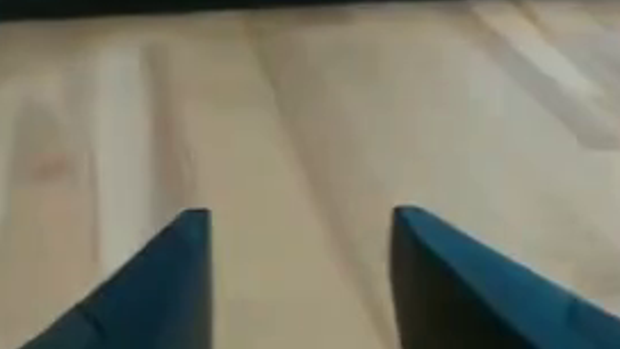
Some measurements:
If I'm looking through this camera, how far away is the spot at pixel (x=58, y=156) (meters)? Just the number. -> 0.346
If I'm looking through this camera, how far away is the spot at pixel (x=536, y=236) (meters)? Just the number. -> 0.325
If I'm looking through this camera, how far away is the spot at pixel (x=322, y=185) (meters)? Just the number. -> 0.343
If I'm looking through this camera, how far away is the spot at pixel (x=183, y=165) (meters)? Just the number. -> 0.349
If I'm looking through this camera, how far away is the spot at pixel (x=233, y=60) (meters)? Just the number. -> 0.443
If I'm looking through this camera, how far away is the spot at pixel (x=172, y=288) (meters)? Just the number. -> 0.078
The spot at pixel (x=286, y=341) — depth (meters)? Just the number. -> 0.265
